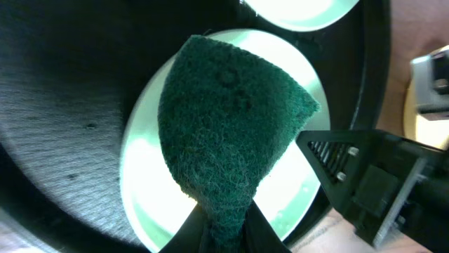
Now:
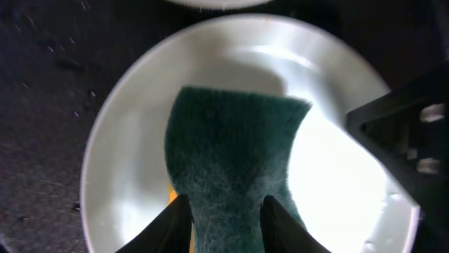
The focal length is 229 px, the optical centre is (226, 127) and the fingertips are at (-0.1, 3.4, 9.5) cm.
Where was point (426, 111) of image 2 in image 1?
[352, 149]
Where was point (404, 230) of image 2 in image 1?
[303, 207]
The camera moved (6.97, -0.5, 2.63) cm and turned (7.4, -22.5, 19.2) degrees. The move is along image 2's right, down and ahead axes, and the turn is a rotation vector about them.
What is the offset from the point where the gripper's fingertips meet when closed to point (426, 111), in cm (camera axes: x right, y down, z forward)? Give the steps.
Same point in image 1: (352, 149)
Lens distortion: small
With the camera's turn undone = (352, 149) rotated by (-7.4, 22.5, -19.2) degrees = (519, 114)
Parallax in x = 519 - 426 = 93 px
Pixels from centre = 519 - 226 = 293 px
Depth = (focal length · move right - pixels from centre · move ahead) / parallax = (229 · 6.97 - 293 · 2.63) / 93 = (1596.13 - 770.59) / 93 = 825.54 / 93 = 8.9 cm
Right of the camera = (x - centre x) · depth / focal length = (426 - 226) · 8.9 / 229 = 7.8 cm
Down from the camera = (y - centre y) · depth / focal length = (111 - 127) · 8.9 / 229 = -0.6 cm
Offset = (right, down, depth) - fingertips = (7.8, -0.6, 8.9) - (-0.1, 3.4, 9.5) = (7.9, -4.0, -0.6) cm
Would closing now pinch that exact spot? no
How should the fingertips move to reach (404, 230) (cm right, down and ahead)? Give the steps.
Same point in image 1: (303, 207)
Lens distortion: small
With the camera's turn undone = (303, 207) rotated by (-7.4, 22.5, -19.2) degrees = (473, 212)
Parallax in x = 473 - 404 = 69 px
Pixels from centre = 473 - 226 = 247 px
Depth = (focal length · move right - pixels from centre · move ahead) / parallax = (229 · 6.97 - 247 · 2.63) / 69 = (1596.13 - 649.61) / 69 = 946.52 / 69 = 13.7 cm
Right of the camera ≈ 10.8 cm
Down from the camera ≈ 6.3 cm
Offset = (right, down, depth) - fingertips = (10.8, 6.3, 13.7) - (-0.1, 3.4, 9.5) = (10.9, 2.9, 4.2) cm
Would closing now pinch that exact spot? no
